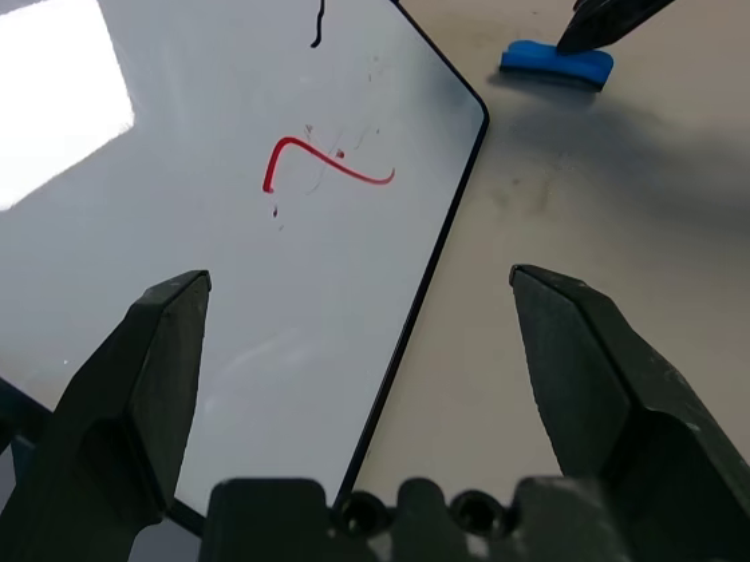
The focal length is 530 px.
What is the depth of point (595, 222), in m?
0.282
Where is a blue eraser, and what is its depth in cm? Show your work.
Location: (528, 56)
Opposite edges: (505, 52), (610, 73)
Size in pixels = √((610 - 505)² + (73 - 52)²) = 107 px
Actual size ≈ 6.9 cm
Distance = focal length × actual size / size in pixels = 530 × 6.9 / 107 = 34.2 cm
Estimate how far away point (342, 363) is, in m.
0.203
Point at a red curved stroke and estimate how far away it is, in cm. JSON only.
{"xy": [284, 142], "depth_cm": 22.3}
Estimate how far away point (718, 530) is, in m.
0.063
